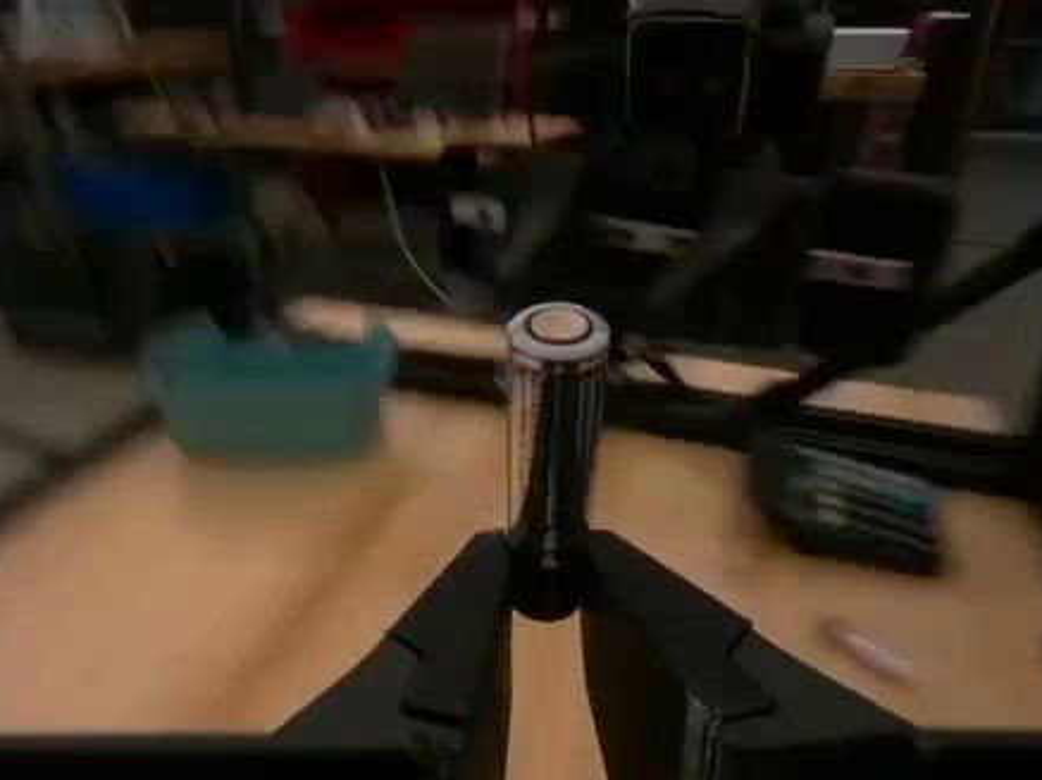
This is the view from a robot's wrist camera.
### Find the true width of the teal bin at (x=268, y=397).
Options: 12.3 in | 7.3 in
7.3 in

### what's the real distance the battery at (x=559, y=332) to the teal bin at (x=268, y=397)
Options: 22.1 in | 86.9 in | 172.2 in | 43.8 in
22.1 in

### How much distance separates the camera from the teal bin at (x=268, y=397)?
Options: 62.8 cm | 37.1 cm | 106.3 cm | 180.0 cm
62.8 cm

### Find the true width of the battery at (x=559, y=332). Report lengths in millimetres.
11 mm

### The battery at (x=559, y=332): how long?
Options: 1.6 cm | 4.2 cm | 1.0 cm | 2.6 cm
4.2 cm

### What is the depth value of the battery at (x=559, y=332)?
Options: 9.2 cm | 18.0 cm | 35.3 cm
9.2 cm

